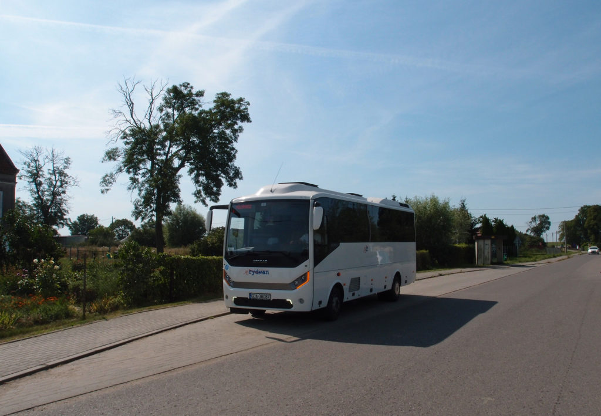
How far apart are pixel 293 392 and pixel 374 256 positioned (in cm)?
787

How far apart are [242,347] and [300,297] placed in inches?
75.0

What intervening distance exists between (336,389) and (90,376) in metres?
3.48

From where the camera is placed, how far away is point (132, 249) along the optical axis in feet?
43.7

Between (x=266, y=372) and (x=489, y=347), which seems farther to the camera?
(x=489, y=347)

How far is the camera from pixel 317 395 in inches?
215

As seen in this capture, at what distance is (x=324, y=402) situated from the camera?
5180 mm

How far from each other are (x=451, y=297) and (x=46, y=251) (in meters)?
15.2

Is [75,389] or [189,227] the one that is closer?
[75,389]

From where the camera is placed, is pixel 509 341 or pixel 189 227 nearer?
pixel 509 341

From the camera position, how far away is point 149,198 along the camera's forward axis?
38.9 metres

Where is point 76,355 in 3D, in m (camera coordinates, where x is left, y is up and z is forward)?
(3.65, -2.41, 7.54)

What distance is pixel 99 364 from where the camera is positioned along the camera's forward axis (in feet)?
23.5

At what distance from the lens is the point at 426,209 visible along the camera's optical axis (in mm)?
42719

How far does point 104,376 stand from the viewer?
6.47 meters

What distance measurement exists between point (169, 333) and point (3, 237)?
38.9 feet

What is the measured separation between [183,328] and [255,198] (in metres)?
3.26

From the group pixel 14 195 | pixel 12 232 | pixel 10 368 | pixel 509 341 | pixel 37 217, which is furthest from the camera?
pixel 37 217

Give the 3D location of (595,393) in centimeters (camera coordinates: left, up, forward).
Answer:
(-355, -223, 558)

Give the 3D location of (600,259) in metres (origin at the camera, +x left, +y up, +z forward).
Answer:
(-37.93, -6.45, 58.53)

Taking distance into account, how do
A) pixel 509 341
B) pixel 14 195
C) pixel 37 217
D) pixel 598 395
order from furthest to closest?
1. pixel 37 217
2. pixel 14 195
3. pixel 509 341
4. pixel 598 395

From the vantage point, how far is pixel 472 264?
43844 mm

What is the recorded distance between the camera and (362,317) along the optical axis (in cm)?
1139
